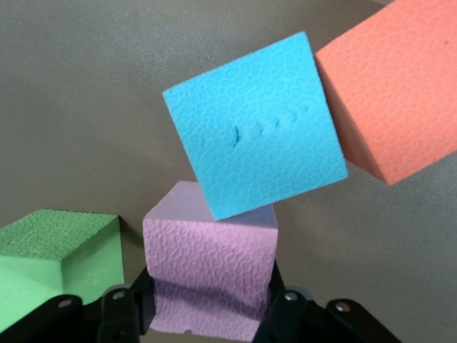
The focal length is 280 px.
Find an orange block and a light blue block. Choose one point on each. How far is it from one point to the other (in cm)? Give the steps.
Orange block: at (388, 71), depth ≈ 10.0 cm
Light blue block: at (253, 119), depth ≈ 10.9 cm
Difference in the image plane ≈ 5.1 cm
Depth difference = 10.9 − 10.0 = 0.9 cm
Total distance = √(difference in the image plane² + depth difference²) = √(5.1² + 0.9²) = 5.2 cm
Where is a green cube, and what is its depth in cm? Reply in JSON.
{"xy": [56, 253], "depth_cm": 14.6}
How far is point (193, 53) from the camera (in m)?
0.164
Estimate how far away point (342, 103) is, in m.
0.105
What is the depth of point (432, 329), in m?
0.189
